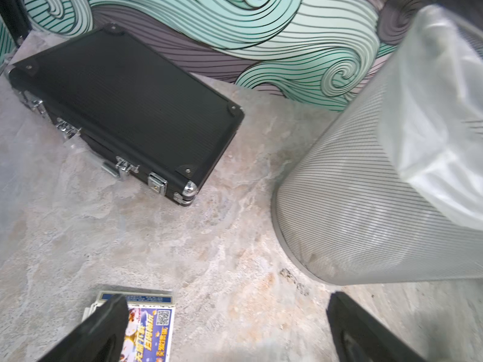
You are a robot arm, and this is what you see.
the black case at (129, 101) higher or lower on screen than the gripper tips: Higher
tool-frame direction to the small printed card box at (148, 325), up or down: Down
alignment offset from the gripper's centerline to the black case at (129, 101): 5.8 inches left, 2.0 inches up
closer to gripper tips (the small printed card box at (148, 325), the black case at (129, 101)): The small printed card box
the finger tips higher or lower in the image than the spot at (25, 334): Higher
